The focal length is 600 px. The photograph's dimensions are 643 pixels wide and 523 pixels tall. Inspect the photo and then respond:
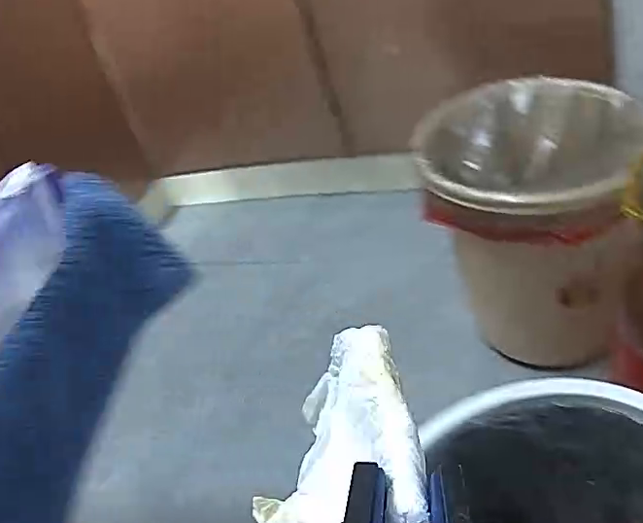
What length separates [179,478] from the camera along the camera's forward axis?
749 millimetres

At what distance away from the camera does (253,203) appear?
4.028 feet

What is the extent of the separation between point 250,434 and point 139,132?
71.2 centimetres

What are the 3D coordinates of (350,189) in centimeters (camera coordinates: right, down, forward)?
(5.2, -13.6, 112.2)

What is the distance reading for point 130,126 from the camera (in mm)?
1184

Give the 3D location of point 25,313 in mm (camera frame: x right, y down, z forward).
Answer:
(-145, 21, 266)

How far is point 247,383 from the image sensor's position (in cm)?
84.3

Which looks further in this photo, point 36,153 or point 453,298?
point 36,153

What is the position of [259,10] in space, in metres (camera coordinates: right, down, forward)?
(-0.111, -0.415, 0.929)

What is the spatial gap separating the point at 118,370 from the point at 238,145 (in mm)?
853

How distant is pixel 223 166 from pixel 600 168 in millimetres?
755

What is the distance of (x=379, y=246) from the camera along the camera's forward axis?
0.99 m

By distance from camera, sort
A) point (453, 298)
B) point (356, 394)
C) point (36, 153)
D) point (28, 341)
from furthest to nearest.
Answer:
point (36, 153) → point (453, 298) → point (28, 341) → point (356, 394)

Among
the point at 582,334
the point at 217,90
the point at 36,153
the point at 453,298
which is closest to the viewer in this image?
the point at 582,334

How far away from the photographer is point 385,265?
3.113 feet

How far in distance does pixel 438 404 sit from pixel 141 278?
1.561 ft

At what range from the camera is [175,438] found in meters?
0.81

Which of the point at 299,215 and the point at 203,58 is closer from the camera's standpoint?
the point at 203,58

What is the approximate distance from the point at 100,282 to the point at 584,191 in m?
0.41

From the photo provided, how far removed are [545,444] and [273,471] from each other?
415 millimetres

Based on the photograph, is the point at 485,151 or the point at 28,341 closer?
the point at 28,341

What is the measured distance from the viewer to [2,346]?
24.9 centimetres

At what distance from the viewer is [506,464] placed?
15.62 inches
